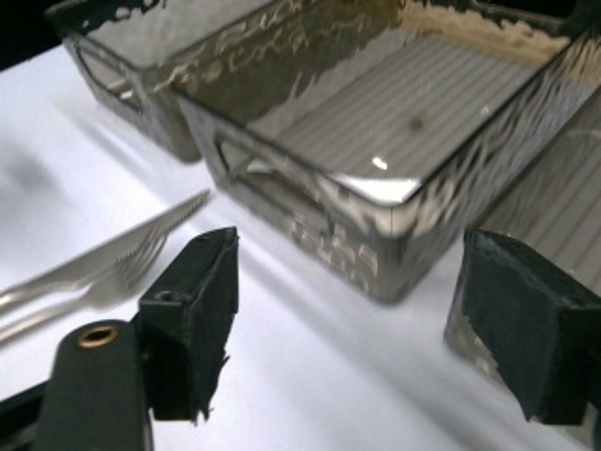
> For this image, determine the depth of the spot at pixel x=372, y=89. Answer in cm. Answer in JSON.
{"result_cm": 32.0}
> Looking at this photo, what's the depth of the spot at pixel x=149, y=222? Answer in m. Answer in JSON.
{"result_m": 0.259}
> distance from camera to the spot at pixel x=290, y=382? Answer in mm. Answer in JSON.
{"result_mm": 185}
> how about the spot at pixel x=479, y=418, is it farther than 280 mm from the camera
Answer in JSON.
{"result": false}
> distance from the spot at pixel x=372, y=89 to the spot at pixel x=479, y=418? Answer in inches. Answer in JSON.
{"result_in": 9.6}
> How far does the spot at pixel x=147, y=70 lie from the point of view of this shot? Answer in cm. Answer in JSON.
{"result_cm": 23.9}
